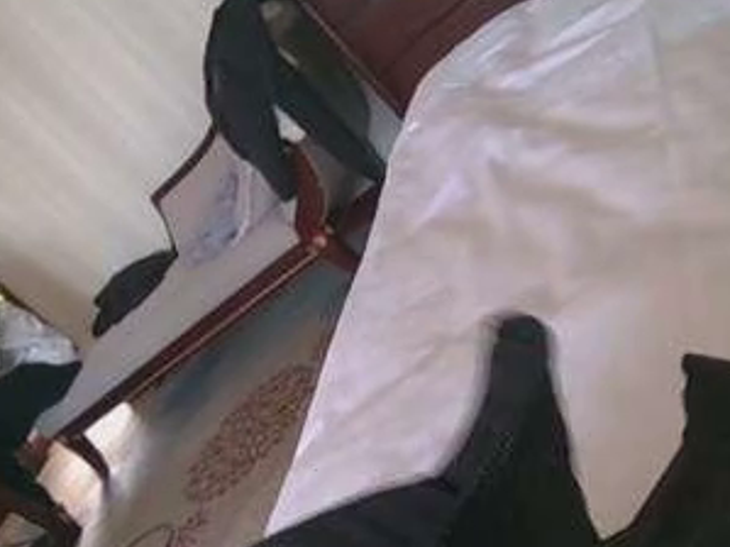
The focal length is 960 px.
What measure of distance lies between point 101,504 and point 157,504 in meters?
0.63

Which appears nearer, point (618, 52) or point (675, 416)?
point (675, 416)

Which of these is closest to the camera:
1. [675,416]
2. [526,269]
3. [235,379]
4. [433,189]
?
[675,416]

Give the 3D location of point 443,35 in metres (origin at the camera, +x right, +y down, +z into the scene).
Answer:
(0.244, -0.732, 3.035)

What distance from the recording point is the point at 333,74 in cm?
322.3

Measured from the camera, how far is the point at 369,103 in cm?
331.3

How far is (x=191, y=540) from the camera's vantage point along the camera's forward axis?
2.72 metres

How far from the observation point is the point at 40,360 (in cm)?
372.2

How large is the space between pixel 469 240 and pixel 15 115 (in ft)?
11.61

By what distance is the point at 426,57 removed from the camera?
3.08 metres

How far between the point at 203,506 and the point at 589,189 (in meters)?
2.30

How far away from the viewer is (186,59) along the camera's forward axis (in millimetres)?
3778

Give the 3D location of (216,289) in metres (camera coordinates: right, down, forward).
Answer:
(-0.518, 0.060, 3.363)

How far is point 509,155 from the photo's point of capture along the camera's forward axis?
3.388ft

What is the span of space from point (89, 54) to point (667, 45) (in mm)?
3289

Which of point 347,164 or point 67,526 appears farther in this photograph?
point 67,526

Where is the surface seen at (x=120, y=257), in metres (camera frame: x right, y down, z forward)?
(-1.082, -0.065, 4.296)

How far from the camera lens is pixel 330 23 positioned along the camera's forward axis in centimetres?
310.5

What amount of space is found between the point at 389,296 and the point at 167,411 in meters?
3.19

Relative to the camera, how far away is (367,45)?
311.5cm

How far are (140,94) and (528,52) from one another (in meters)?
2.84

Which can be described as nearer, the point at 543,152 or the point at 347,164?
the point at 543,152

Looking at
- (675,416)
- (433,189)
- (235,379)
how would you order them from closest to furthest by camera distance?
(675,416) < (433,189) < (235,379)
